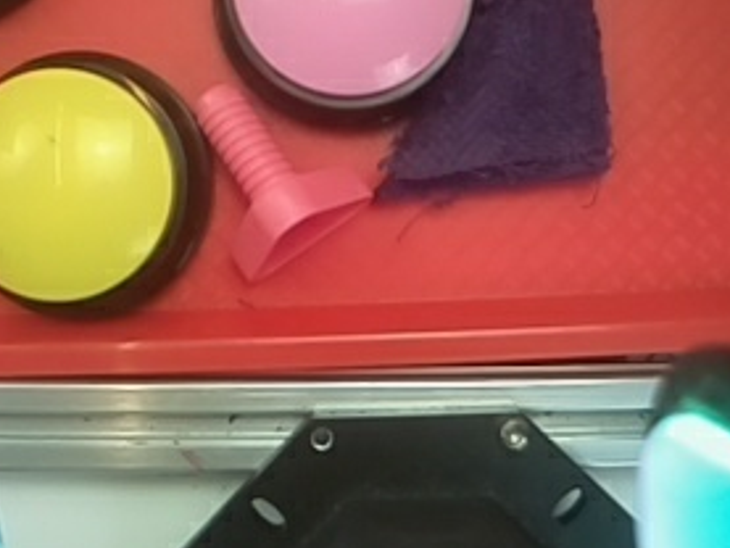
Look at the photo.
Input: What's the camera's distance to the surface at column 19, row 412 (millimeters)? Digits only.
Output: 283
Input: what is distance between the surface at column 573, row 349 and the surface at column 441, row 370
Measure in millimeters. Digits only.
Output: 43
Input: How far from the camera would you say the surface at column 422, row 465 is (millimeters)? Digits only.
Output: 274
Input: Along the viewing direction, how far away is the surface at column 441, row 370 (millimeters)? Digits only.
Output: 288
Input: Is the surface at column 54, row 470 less than 400 mm out from the lens?
Output: Yes
Input: Tell me if the surface at column 573, row 349 is beyond 200 mm from the camera.
Output: Yes
Input: what's the real distance the surface at column 54, row 470 to the surface at column 159, row 114
Measure in millimeters. Digits only.
Output: 122
Input: Say whether the surface at column 325, row 61 is located less than 390 mm from the camera that shot this.
Output: Yes
